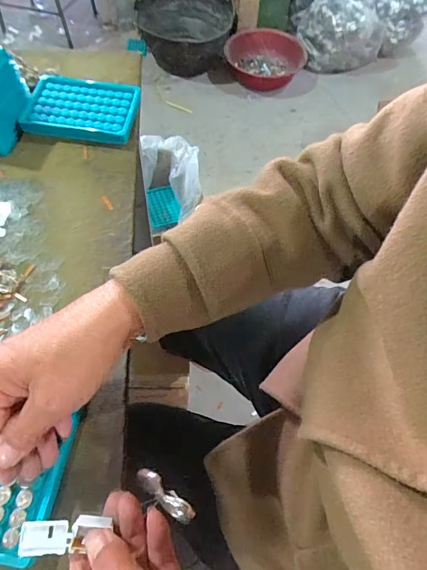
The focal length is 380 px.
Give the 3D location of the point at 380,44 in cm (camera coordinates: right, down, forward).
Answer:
(77.8, -112.4, 178.9)

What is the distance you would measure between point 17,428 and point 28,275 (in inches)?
7.24

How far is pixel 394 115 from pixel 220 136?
1.389 meters

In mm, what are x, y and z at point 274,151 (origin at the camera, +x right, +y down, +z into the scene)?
(260, -570, 1641)

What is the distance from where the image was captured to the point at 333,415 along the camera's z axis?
22.7 centimetres

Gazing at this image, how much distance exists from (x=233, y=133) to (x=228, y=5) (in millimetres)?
576

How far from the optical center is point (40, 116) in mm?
468

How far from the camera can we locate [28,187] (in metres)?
0.432

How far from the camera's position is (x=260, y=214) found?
0.939ft

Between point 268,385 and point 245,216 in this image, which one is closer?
point 245,216

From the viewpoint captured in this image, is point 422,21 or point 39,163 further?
point 422,21

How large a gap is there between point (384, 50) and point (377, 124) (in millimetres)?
2000

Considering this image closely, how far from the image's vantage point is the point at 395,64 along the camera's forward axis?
6.310 ft

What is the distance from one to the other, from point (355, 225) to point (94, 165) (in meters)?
0.318

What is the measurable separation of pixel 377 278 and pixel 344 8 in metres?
1.972

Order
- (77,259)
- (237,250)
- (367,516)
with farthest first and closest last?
1. (77,259)
2. (237,250)
3. (367,516)

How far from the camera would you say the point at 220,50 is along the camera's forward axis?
69.09 inches

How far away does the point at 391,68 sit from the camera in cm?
192.2

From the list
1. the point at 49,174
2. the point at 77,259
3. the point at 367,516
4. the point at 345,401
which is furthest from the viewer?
the point at 49,174

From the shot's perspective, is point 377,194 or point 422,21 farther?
point 422,21

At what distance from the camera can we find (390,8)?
1.723m

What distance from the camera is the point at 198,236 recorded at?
26.0 cm

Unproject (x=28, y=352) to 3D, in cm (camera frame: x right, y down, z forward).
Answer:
(-11.1, 4.0, 22.9)
